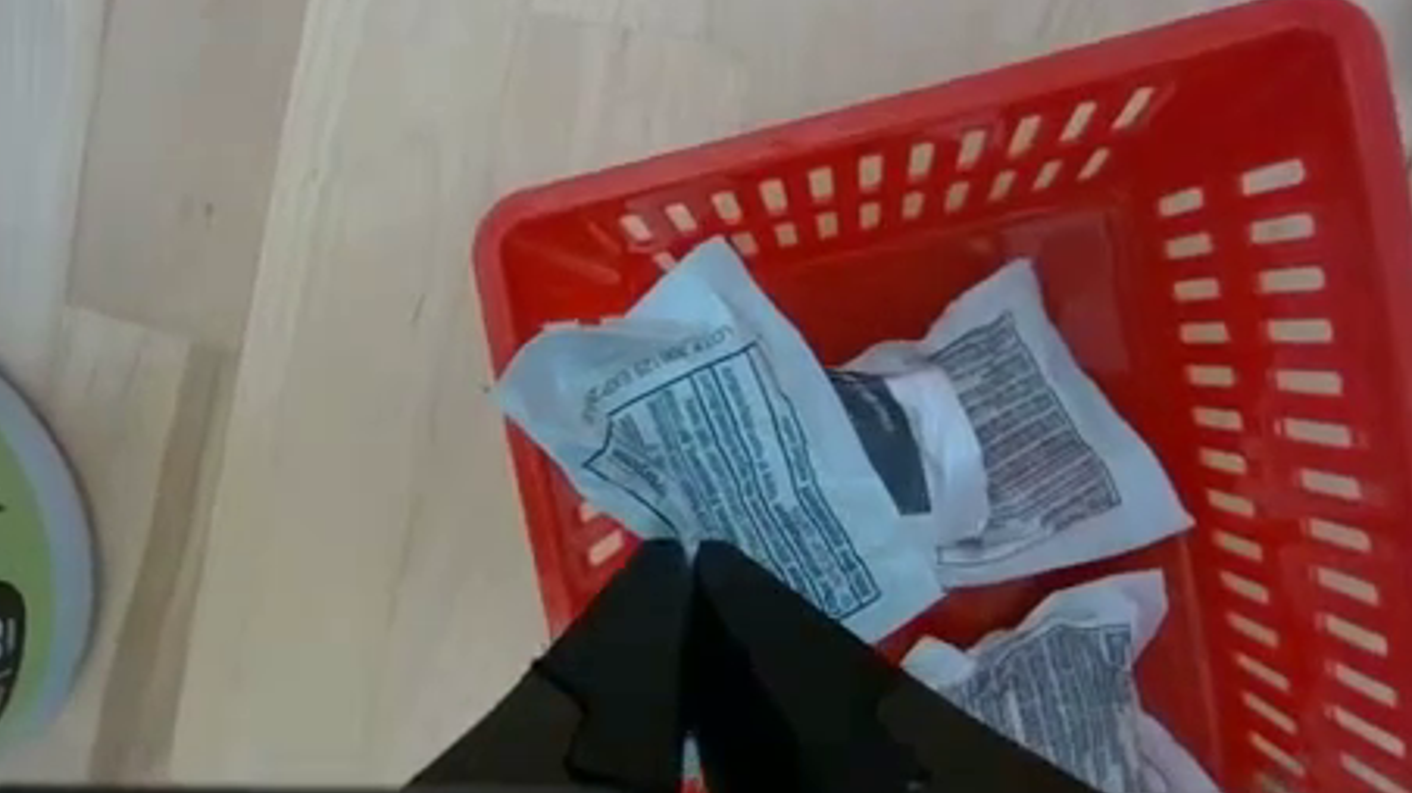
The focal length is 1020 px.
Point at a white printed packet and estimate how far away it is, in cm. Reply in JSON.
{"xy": [1082, 494], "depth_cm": 17.0}
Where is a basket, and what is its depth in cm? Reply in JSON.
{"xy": [1169, 160], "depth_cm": 15.9}
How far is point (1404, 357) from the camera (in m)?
0.121
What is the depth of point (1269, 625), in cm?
15.9
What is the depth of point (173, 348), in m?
0.225
